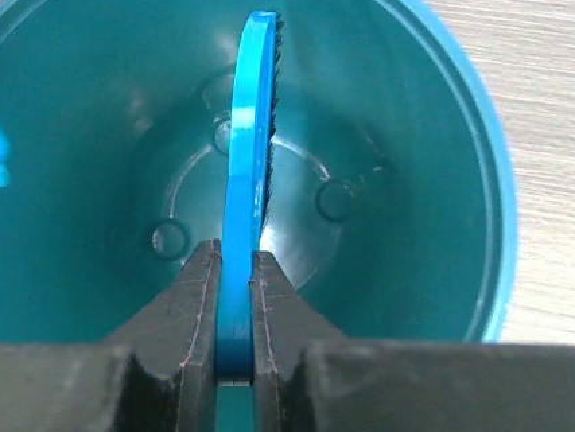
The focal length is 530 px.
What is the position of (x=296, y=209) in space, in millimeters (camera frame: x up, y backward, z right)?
(6, -431, 7)

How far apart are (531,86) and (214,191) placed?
0.960ft

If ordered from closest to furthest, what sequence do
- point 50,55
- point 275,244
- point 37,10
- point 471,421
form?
point 471,421
point 37,10
point 50,55
point 275,244

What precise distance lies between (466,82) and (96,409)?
0.20 metres

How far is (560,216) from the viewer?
18.66 inches

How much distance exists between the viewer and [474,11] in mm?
476

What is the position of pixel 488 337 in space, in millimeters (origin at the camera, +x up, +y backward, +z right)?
(-46, -209, 76)

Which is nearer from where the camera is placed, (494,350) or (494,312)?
(494,350)

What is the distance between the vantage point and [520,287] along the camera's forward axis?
0.47m

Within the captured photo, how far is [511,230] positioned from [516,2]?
353 mm

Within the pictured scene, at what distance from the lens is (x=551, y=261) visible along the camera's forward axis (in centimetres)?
47.4

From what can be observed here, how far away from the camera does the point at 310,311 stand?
0.10 m

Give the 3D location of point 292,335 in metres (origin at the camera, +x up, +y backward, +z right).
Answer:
(-0.019, -0.085, 0.001)

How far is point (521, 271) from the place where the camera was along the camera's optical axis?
1.556ft

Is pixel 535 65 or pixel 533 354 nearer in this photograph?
pixel 533 354

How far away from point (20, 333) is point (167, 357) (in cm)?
23.6

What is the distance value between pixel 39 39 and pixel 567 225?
43.9 cm

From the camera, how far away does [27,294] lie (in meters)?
0.28

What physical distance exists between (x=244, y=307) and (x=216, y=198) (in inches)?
12.98

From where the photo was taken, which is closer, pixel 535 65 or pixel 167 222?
pixel 167 222

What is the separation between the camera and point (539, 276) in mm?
474

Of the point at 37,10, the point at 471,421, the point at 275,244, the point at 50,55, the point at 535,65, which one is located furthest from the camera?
the point at 535,65

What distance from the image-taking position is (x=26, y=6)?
0.772 feet
